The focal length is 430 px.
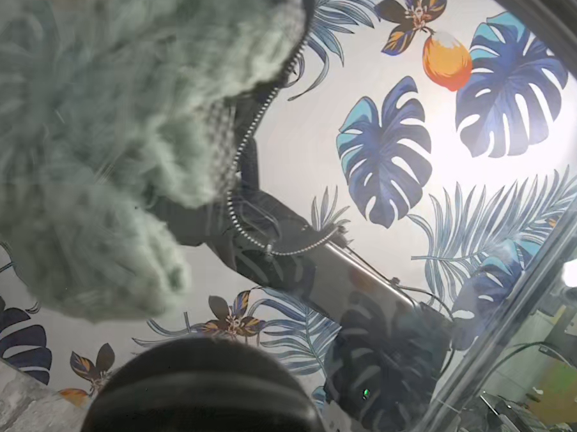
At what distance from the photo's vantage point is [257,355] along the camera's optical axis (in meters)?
0.088

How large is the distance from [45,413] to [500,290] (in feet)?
2.594

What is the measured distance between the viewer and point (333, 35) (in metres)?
0.742

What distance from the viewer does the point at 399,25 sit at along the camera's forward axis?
0.756m

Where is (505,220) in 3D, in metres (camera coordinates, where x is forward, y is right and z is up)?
(0.809, 0.352, -0.010)

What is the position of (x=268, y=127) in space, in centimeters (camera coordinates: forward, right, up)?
(73.8, -4.2, 13.8)

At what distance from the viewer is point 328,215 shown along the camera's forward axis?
2.504ft

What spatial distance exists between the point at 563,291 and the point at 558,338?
0.074 metres

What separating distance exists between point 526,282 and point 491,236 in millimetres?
95

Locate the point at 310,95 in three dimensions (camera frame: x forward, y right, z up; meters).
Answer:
(0.743, 0.027, 0.186)

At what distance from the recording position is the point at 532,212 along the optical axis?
32.03 inches

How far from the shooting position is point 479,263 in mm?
811

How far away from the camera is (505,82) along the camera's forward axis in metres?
0.787

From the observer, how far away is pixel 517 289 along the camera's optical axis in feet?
2.698

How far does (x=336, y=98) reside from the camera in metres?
0.750

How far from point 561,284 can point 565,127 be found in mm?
244
